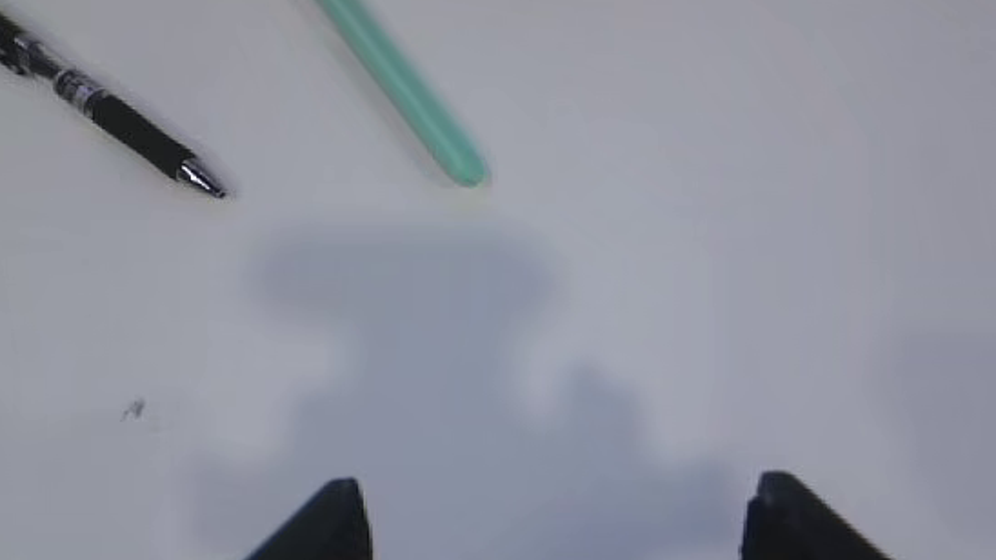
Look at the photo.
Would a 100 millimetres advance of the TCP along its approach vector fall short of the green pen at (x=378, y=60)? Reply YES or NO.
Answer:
YES
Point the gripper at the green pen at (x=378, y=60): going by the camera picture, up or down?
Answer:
up
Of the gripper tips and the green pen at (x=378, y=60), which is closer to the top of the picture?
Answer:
the green pen at (x=378, y=60)
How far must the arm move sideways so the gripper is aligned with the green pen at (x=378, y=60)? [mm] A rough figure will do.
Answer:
left: 55 millimetres
